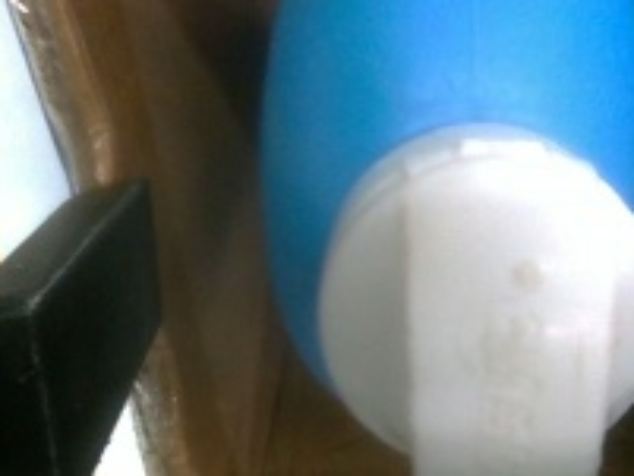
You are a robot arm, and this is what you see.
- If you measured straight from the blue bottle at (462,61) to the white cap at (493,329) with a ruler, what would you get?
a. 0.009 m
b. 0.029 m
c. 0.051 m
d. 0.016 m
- b
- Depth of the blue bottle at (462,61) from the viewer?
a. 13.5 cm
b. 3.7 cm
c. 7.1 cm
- c
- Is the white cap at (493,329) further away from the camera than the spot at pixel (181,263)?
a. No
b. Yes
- a
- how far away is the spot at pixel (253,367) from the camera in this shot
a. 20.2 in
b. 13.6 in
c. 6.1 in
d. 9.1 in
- c
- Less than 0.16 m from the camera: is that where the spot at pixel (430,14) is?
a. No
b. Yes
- b
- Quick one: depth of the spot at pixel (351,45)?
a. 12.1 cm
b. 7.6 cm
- b
